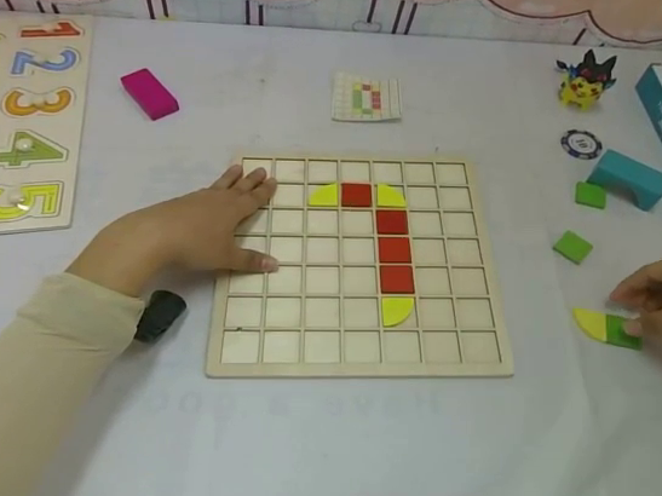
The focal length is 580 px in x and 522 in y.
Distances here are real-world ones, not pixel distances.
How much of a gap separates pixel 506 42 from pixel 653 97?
17.0cm

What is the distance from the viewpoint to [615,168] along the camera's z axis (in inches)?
20.47

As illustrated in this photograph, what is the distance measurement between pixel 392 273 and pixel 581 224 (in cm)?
18.3

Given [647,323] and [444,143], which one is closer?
[647,323]

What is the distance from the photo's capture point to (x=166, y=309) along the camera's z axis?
0.427 m

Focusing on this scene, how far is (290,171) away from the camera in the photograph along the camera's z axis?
519mm

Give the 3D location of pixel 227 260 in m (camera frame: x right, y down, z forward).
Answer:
(-0.076, 0.009, 0.427)

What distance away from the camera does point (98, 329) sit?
0.349 metres

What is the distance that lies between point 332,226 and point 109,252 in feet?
0.619

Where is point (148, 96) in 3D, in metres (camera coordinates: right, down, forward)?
(-0.175, -0.160, 0.543)

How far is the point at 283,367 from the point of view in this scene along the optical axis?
42.8cm

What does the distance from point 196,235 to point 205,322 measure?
0.084 m

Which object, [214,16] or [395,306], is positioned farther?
[214,16]

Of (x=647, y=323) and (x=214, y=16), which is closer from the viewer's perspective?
(x=647, y=323)

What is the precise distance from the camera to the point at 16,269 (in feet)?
1.526

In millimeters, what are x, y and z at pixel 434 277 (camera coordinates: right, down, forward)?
(83, 26, 470)

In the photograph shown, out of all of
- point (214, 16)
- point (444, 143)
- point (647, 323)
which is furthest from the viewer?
point (214, 16)

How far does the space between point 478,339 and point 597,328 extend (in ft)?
0.318

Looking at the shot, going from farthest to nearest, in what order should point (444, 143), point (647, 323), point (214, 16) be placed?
point (214, 16)
point (444, 143)
point (647, 323)

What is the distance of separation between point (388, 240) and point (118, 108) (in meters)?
0.296

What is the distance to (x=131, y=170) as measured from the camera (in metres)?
0.517

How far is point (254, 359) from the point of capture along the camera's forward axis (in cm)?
43.1

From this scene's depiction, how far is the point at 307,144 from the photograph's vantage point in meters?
0.539
